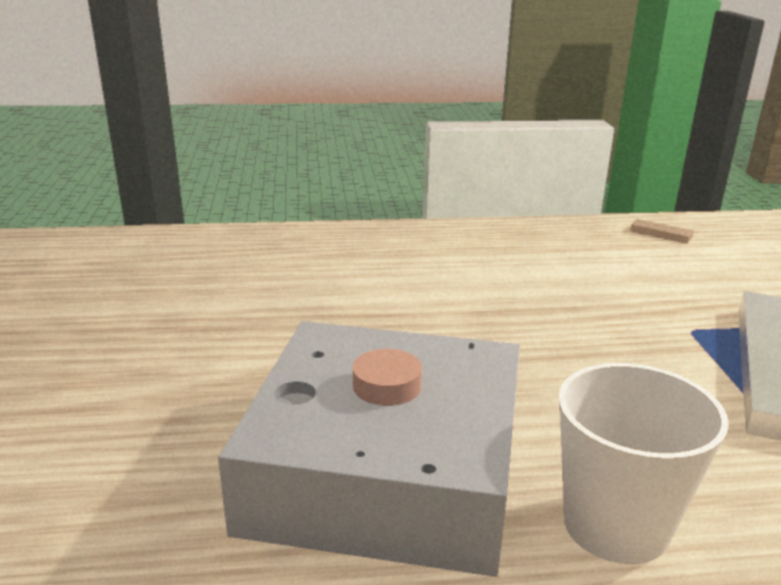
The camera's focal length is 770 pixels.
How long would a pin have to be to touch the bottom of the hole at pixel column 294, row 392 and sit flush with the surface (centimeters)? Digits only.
0.9
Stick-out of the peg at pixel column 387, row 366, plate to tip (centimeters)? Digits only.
1.4
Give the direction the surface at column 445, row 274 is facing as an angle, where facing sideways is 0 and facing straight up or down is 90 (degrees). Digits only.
90
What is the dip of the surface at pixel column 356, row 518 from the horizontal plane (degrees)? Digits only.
90
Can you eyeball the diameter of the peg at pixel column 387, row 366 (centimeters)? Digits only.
4.1
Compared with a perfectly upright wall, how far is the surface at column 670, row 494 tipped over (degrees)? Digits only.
9
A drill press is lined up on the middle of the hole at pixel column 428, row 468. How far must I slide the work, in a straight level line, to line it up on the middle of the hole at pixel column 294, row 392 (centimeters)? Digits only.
10.2
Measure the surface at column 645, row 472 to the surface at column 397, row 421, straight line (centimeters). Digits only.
13.5
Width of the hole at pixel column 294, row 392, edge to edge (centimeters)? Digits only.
2.5
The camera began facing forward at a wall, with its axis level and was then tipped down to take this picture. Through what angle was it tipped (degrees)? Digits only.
26
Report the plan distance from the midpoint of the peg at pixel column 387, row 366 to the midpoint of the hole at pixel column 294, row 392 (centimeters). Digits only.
5.5
